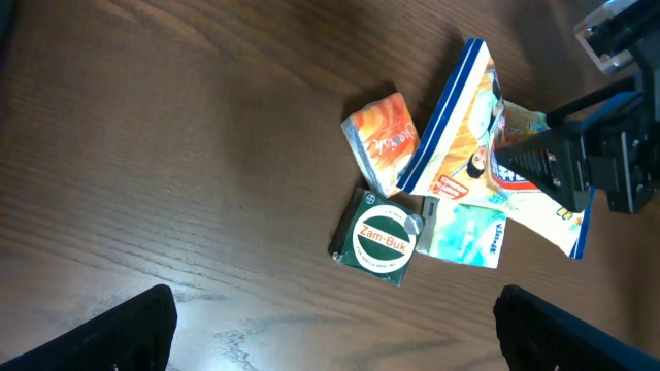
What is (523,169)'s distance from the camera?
0.273 m

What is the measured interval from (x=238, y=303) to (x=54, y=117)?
0.621 feet

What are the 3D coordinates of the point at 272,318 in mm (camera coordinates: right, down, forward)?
(-49, 109, 275)

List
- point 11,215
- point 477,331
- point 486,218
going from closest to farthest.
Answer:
point 11,215 → point 486,218 → point 477,331

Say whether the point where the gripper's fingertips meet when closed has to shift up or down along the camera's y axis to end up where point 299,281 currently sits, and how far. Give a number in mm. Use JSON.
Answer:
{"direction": "down", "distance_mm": 46}

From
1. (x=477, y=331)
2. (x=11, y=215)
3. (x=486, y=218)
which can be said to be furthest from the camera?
(x=477, y=331)

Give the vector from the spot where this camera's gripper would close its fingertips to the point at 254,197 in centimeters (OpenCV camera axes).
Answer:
(-6.2, -2.5, 17.4)

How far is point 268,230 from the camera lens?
0.273 meters

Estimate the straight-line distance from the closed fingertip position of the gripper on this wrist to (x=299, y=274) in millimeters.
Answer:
191

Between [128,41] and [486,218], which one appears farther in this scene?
[486,218]

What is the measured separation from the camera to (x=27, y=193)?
0.749 feet

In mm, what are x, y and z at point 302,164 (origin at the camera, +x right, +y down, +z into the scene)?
(-25, -18, 280)

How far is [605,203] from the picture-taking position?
1.221 ft

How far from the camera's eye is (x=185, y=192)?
256mm

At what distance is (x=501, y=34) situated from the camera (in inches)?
13.08

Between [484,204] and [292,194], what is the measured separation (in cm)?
16.5

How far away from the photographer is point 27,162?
22.8 cm

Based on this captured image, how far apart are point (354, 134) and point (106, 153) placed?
0.184m

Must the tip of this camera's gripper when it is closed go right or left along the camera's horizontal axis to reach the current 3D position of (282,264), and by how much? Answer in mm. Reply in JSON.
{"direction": "left", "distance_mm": 41}

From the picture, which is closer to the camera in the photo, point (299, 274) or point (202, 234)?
point (202, 234)

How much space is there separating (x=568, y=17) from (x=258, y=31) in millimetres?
330

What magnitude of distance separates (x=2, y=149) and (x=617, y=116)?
1.335ft

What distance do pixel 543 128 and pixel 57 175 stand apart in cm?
41.0

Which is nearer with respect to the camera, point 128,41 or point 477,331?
point 128,41

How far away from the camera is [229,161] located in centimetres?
26.4

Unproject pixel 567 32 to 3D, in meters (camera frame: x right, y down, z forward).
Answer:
(0.252, -0.165, 0.355)

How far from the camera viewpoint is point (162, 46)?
0.250 meters
